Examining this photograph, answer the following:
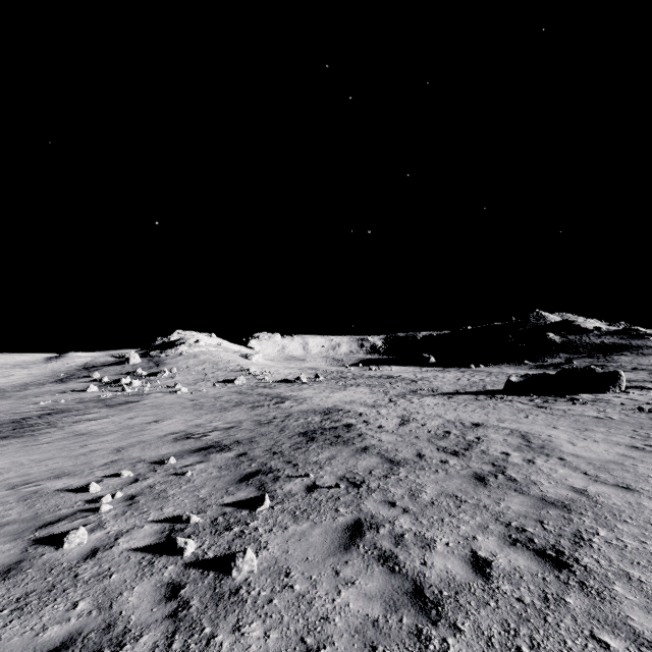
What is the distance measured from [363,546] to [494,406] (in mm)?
19037

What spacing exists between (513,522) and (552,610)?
224cm

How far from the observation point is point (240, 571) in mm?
4520

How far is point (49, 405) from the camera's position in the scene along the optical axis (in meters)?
30.2

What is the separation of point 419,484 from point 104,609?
618 centimetres

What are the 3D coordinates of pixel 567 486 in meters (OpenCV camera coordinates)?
(5.40, 3.58, 7.28)

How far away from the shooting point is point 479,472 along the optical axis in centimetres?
845

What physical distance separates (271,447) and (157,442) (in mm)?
5130

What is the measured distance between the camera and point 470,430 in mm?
13922

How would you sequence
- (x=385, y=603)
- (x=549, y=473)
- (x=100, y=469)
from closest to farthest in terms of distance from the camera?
(x=385, y=603), (x=549, y=473), (x=100, y=469)

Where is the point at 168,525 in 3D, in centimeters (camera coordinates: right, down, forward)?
(-292, 370, 605)

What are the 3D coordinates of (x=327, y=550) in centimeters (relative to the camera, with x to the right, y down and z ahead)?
(2, 345, 500)

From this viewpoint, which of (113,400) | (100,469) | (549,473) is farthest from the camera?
(113,400)

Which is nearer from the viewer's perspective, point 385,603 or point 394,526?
point 385,603

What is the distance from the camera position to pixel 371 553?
488 cm

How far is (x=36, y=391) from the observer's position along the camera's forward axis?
51844mm

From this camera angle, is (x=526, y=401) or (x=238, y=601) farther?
(x=526, y=401)

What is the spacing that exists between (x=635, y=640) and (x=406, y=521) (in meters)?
3.13

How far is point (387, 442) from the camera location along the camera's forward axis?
12109 mm

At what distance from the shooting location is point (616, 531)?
208 inches

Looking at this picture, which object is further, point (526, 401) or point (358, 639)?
point (526, 401)

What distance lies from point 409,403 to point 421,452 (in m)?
14.0

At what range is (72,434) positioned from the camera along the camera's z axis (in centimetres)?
1548
